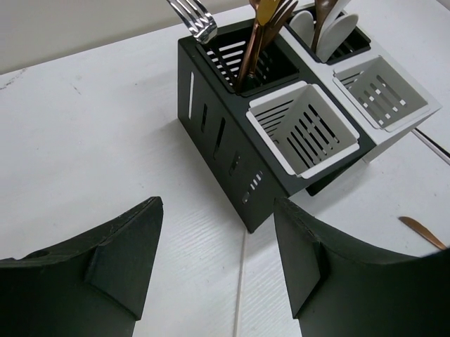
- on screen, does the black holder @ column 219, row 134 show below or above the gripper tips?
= above
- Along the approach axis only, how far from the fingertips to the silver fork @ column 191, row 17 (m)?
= 0.197
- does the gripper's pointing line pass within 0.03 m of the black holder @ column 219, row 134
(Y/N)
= N
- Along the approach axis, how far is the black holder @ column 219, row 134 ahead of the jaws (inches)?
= 4.9
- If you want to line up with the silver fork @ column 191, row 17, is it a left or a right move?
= left
